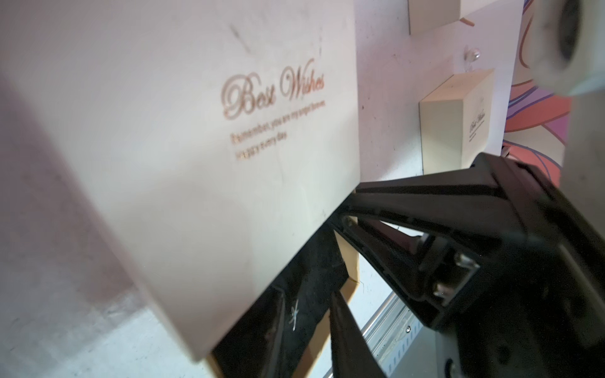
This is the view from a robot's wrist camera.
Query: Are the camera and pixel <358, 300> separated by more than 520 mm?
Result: no
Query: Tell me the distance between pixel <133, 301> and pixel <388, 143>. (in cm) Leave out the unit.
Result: 19
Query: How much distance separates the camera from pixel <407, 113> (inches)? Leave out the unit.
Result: 8
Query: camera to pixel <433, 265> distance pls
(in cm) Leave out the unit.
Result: 10
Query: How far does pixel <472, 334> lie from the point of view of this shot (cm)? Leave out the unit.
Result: 9
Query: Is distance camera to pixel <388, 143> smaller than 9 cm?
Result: no
